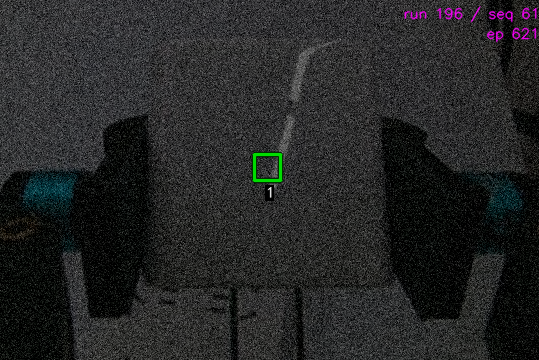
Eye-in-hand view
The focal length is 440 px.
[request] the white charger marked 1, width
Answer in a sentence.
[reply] I'd estimate 4.1 centimetres.
